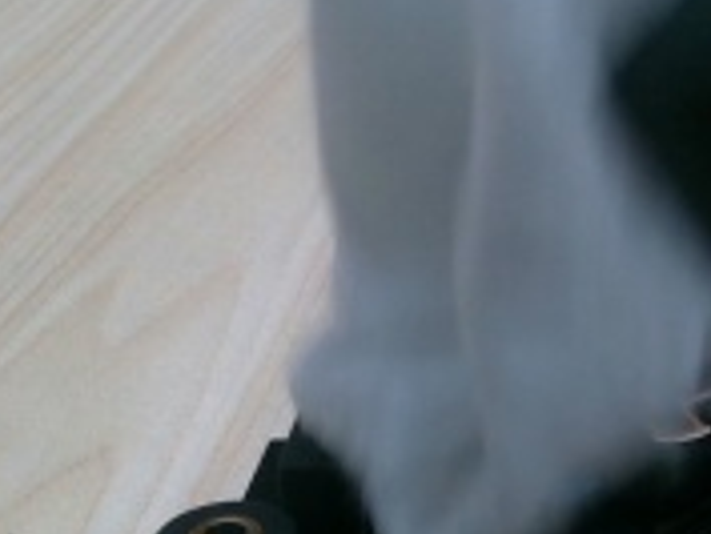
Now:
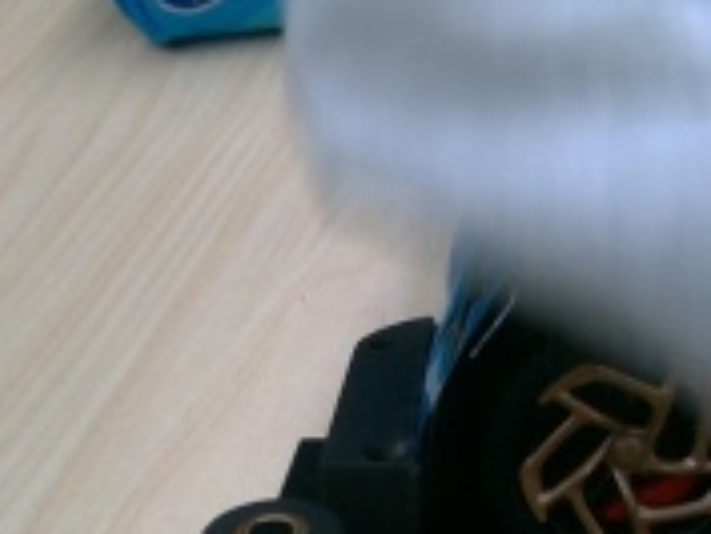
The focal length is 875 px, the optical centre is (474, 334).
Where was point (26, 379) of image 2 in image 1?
[6, 98]
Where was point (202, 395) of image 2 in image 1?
[206, 115]
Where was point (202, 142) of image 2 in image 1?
out of view
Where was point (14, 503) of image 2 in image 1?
out of view
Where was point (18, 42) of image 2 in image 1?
out of view
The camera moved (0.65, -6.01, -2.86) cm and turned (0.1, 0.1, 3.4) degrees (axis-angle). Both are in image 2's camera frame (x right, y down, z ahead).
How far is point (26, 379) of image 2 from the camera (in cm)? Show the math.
Match in image 1: (6, 98)
Lens distortion: small
Corrected for the turn = (6, 98) rotated by (-0.1, -0.1, -3.4) degrees = (-9, 128)
Parallax in y = 128 - 379 = -251 px
Pixels from centre = 128 - 334 = -206 px
Depth = (focal length * move down - pixels from centre * move ahead) / parallax = (875 * (-6.01) - (-206) * (-2.86)) / (-251) = (-5258.75 - 589.16) / (-251) = -5847.91 / (-251) = 23.3 cm
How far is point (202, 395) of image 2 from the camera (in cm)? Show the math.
Match in image 1: (206, 115)
Lens distortion: small
Corrected for the turn = (206, 115) rotated by (-0.1, -0.1, -3.4) degrees = (192, 133)
Parallax in y = 133 - 395 = -262 px
Pixels from centre = 133 - 334 = -201 px
Depth = (focal length * move down - pixels from centre * move ahead) / parallax = (875 * (-6.01) - (-201) * (-2.86)) / (-262) = (-5258.75 - 574.86) / (-262) = -5833.61 / (-262) = 22.3 cm
